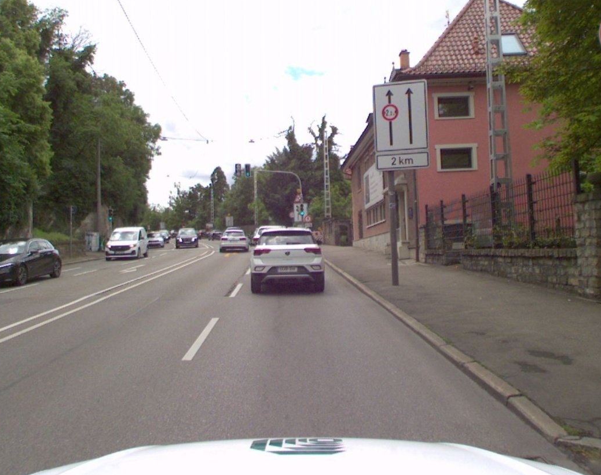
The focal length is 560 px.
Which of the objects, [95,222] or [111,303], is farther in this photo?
[95,222]

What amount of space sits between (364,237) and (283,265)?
21254 mm

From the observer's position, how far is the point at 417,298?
1067 centimetres

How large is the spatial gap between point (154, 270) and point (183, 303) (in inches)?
382

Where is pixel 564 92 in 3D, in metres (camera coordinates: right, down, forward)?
(4.55, -2.47, 9.74)

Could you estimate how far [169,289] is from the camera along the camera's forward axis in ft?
46.7

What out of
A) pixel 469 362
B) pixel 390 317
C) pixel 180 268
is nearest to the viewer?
pixel 469 362

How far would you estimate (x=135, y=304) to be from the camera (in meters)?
11.5

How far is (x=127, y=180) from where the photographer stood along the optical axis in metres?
46.6

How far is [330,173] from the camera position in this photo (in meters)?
54.9

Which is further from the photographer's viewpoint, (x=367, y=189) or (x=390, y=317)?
(x=367, y=189)

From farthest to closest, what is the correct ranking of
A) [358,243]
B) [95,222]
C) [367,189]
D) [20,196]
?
1. [95,222]
2. [358,243]
3. [367,189]
4. [20,196]

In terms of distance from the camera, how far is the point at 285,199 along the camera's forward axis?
54.2 meters

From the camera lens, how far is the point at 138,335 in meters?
8.12

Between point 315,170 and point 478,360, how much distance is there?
5033cm

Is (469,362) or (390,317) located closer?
(469,362)

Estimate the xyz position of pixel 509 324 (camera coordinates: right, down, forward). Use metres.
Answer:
(2.79, 1.14, 7.64)

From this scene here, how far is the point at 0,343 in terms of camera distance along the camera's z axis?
7.71 m

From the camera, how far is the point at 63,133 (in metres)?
42.3

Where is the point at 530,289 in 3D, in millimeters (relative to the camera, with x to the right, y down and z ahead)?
(4335, 967, 10756)

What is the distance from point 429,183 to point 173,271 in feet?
31.9

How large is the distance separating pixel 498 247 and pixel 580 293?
376 centimetres

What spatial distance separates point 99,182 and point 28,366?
3815 centimetres
